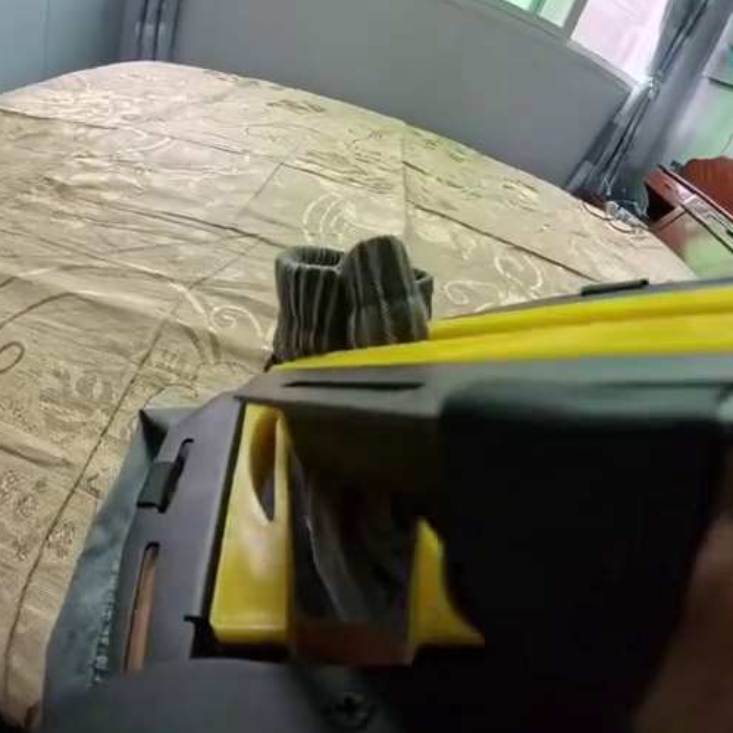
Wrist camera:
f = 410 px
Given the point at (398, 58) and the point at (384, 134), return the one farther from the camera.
My answer is the point at (398, 58).
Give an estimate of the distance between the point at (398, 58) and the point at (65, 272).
It's about 207.4 cm.
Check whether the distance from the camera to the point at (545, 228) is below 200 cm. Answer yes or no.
yes
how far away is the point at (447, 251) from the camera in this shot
Estimated at 69.6 cm.
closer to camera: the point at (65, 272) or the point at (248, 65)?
The point at (65, 272), by the look of it.
